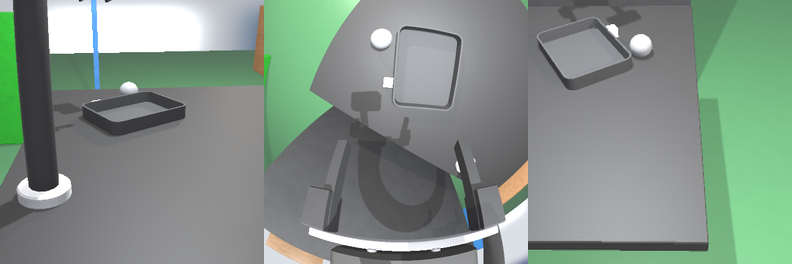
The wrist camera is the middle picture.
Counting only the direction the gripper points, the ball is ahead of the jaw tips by twenty-seven centimetres.
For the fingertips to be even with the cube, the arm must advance twenty-six centimetres.
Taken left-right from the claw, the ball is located five centimetres left.
